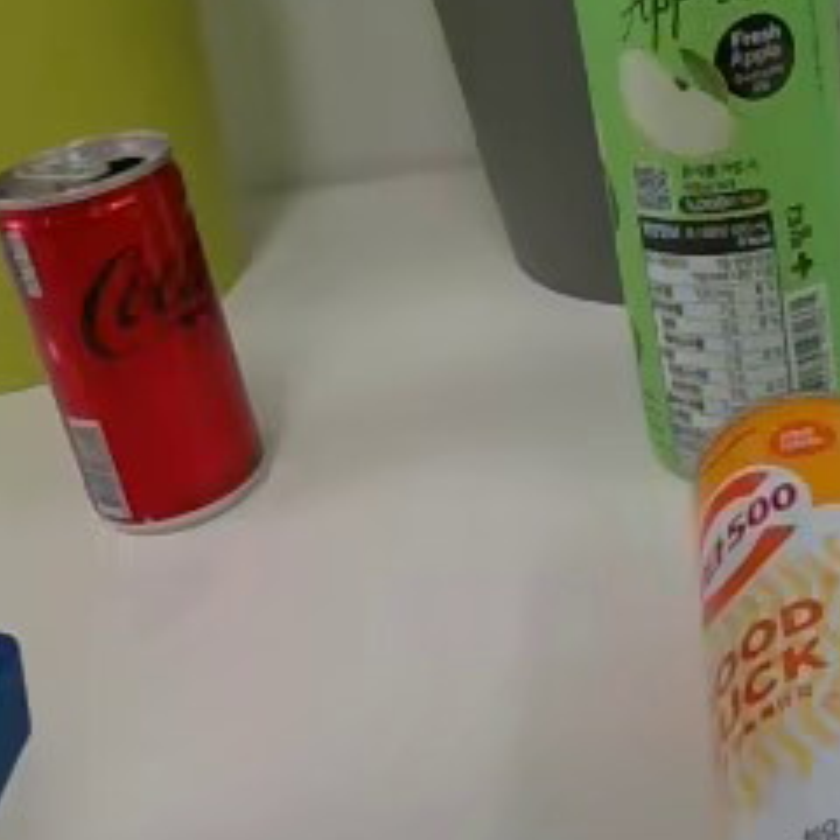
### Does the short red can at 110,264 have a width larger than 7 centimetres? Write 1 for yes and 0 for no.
0

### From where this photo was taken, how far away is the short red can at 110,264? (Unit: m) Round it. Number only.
0.36

